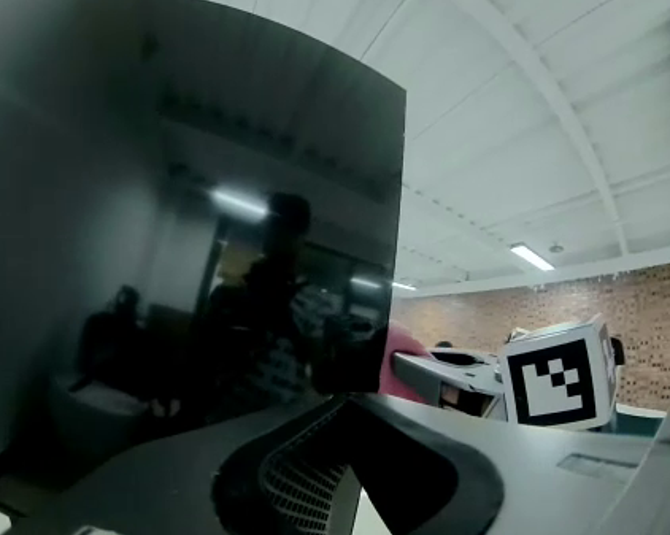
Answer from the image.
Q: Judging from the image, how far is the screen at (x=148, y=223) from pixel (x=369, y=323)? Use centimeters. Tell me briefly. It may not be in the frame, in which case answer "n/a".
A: Approximately 22.7 centimeters.
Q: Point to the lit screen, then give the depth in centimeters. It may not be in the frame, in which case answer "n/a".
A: n/a
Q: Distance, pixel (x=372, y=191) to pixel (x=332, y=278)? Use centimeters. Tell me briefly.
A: That's roughly 11.9 centimeters.
